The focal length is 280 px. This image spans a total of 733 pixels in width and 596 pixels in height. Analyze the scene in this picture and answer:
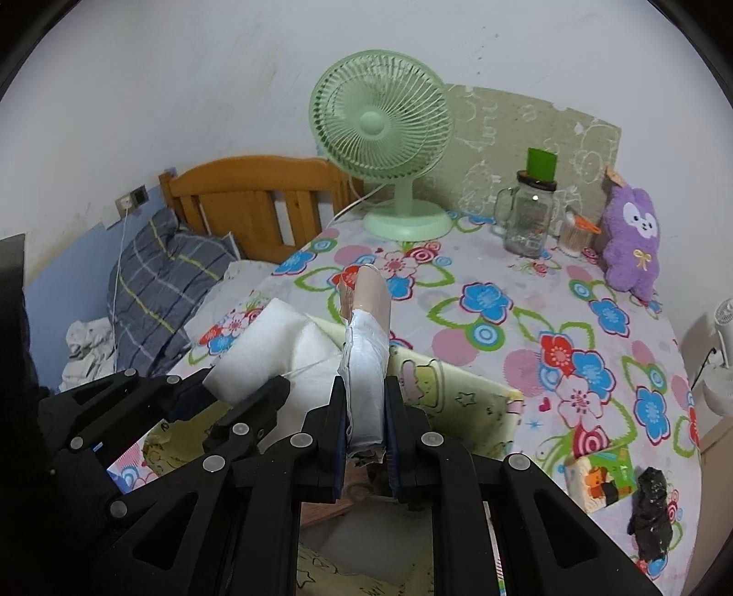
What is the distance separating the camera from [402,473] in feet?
0.229

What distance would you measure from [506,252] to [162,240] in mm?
1143

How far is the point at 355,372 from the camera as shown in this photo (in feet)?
0.353

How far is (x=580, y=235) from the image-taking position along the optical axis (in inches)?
15.60

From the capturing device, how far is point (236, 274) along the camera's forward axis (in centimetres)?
63.8

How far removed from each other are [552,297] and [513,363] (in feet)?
0.517

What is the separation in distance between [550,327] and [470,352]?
12.8 cm

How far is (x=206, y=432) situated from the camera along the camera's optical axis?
0.173m

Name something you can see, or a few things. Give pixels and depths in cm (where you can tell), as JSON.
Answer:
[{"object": "purple plush rabbit", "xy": [632, 239]}, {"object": "pale yellow cartoon-print fabric box", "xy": [481, 394], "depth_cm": 15.9}, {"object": "mint-green desk fan", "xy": [380, 151], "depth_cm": 35.2}, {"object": "flower-patterned counter", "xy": [527, 321], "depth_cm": 32.1}]

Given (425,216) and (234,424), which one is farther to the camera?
(425,216)

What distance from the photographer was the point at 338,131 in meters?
0.349

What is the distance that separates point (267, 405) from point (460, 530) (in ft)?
0.333

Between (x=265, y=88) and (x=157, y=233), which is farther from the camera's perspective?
(x=157, y=233)

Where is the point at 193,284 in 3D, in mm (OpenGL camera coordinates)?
(-523, 92, -746)

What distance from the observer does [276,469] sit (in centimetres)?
6.6

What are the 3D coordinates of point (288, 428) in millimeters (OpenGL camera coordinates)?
(-40, -60, -136)

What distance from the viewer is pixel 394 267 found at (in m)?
0.423

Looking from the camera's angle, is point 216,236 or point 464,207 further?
point 216,236
